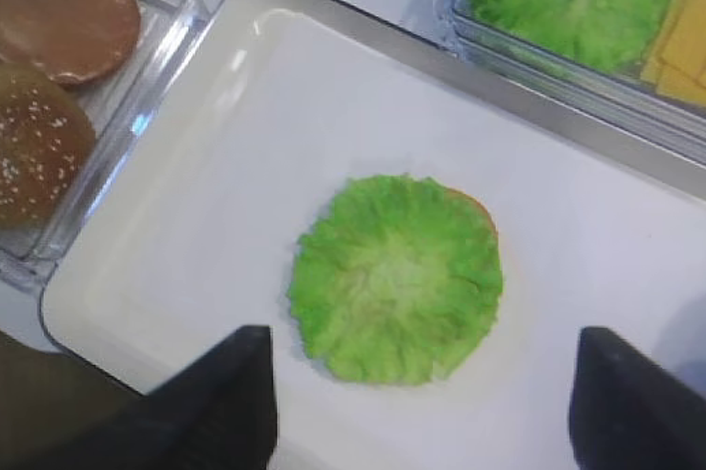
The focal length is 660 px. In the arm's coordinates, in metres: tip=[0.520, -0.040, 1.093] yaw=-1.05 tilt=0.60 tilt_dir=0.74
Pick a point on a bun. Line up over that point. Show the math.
Bun: at (37, 130)
Where the gripper would land: (486, 375)
Gap right in the picture: about -0.248 m
Gap up in the picture: about 0.135 m
Picture right, in the arm's axes = (cos(yaw), sin(yaw)) = (cos(-1.05), sin(-1.05)) = (0.498, -0.867)
Picture up, in the arm's axes = (-sin(yaw), cos(yaw)) = (0.867, 0.498)
Move = gap right * picture right + gap up * picture up = -0.248 * (0.498, -0.867) + 0.135 * (0.867, 0.498) = (-0.006, 0.282) m
New position = tip + move = (0.520, -0.040) + (-0.006, 0.282) = (0.514, 0.242) m
Distance to move = sqrt((-0.006)^2 + 0.282^2) = 0.282 m
Lined up before moving (within 0.02 m)? 0.282 >= 0.02, so no
